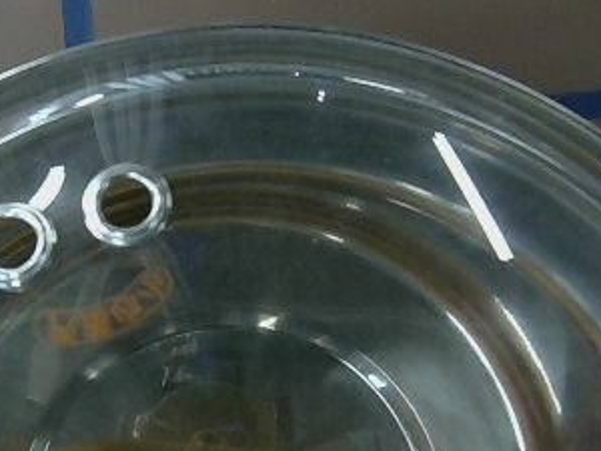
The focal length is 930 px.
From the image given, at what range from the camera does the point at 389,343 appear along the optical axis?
28.3cm

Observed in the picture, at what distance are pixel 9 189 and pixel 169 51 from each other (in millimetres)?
49

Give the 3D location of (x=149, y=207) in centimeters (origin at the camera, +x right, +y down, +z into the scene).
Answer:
(-3.9, -0.5, 23.6)

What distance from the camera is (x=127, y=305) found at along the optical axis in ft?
0.858

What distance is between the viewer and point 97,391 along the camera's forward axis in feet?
0.897

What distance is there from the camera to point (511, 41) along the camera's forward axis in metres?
0.345

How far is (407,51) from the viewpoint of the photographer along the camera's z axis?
207 mm

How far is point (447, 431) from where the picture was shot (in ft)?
0.939

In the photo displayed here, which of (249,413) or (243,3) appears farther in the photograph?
(243,3)

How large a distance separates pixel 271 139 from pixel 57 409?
0.353 feet

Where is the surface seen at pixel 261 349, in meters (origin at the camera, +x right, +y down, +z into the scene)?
(-0.012, 0.039, 0.289)

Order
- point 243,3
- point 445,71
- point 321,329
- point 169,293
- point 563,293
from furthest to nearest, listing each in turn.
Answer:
point 243,3, point 321,329, point 169,293, point 563,293, point 445,71

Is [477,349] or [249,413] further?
[249,413]

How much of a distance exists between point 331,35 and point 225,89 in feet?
0.088

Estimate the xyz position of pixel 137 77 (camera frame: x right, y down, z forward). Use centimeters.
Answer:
(-3.7, -3.3, 20.9)

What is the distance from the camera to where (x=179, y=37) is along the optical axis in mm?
204

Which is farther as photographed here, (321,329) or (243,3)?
(243,3)

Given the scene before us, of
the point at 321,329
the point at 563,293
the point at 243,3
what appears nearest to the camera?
the point at 563,293

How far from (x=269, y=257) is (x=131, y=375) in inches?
2.25

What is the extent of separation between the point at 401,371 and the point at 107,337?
3.56 inches

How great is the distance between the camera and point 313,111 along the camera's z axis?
0.219 metres

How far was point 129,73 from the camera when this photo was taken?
0.680 ft

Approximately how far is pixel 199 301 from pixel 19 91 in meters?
0.096
